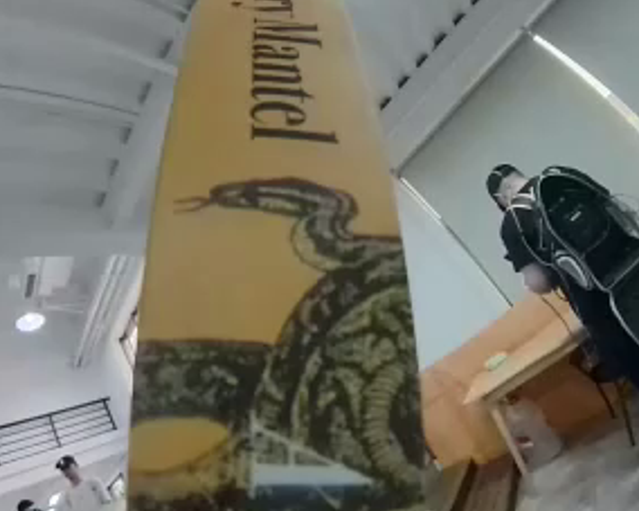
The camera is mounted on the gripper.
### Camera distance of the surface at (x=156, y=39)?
Roughly 149.0 cm.

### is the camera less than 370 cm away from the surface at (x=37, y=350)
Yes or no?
no

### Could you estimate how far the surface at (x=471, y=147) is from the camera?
Its depth is about 293.0 cm.

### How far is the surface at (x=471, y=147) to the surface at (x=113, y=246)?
~291.9 cm

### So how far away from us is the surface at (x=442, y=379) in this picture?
The surface at (x=442, y=379) sits about 274.7 cm away.

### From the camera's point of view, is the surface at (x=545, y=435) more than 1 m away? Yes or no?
yes

